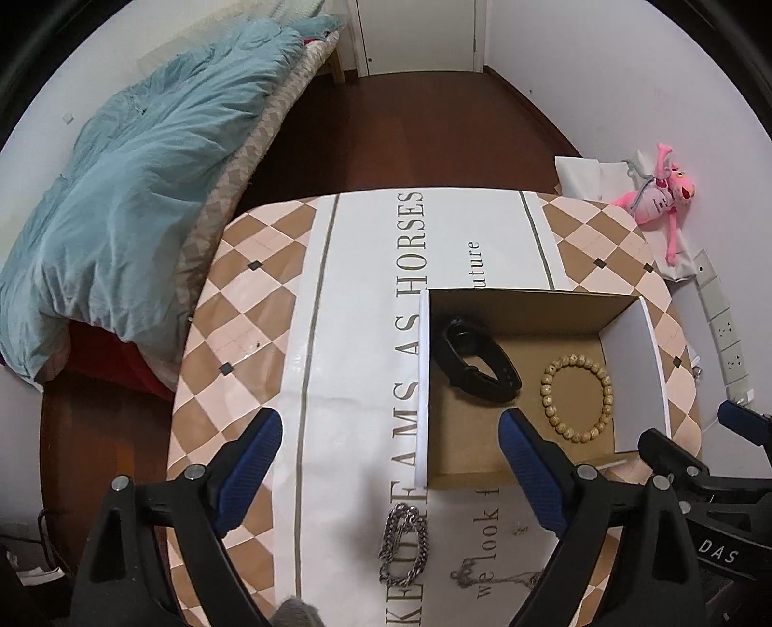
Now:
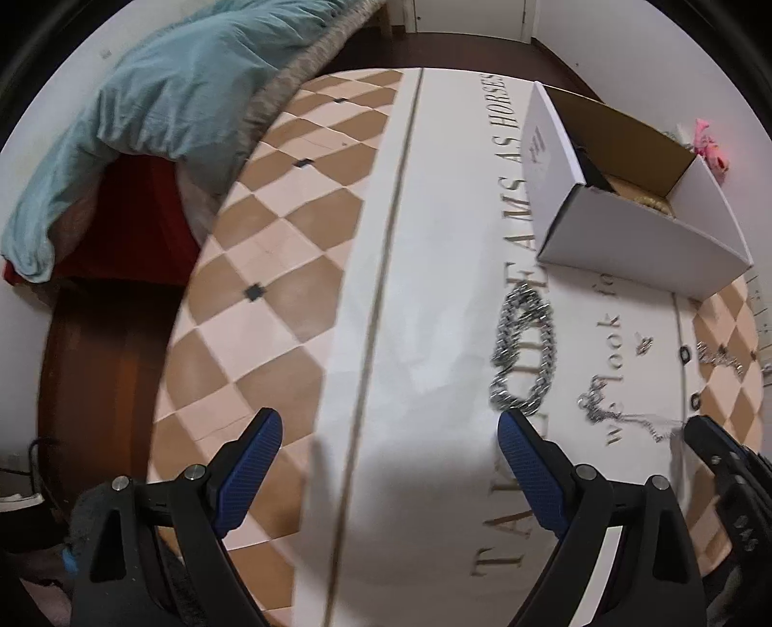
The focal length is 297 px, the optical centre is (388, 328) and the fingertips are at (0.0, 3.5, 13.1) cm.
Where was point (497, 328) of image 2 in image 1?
[384, 534]
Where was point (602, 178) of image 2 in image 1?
[500, 369]
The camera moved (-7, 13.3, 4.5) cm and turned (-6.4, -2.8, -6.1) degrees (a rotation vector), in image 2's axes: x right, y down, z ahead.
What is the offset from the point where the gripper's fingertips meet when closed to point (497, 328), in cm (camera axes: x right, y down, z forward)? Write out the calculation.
In image 1: (384, 534)
Lens distortion: too large to triangulate
Depth ≈ 15.5 cm
Right of the camera ≈ 6.0 cm
Down from the camera ≈ 0.0 cm
From the fingertips = (right, down, depth) - fingertips = (6.0, 0.0, 15.5) - (0.0, 3.5, 13.1) = (6.0, -3.5, 2.4) cm
If I closed now, would that point be between the fingertips? no
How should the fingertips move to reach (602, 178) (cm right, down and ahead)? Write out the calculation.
In image 1: (500, 369)
Lens distortion: too large to triangulate
Depth ≈ 16.7 cm
Right of the camera ≈ 17.1 cm
Down from the camera ≈ -11.9 cm
From the fingertips = (right, down, depth) - fingertips = (17.1, -11.9, 16.7) - (0.0, 3.5, 13.1) = (17.1, -15.4, 3.6) cm
If I closed now, would that point be between the fingertips? no
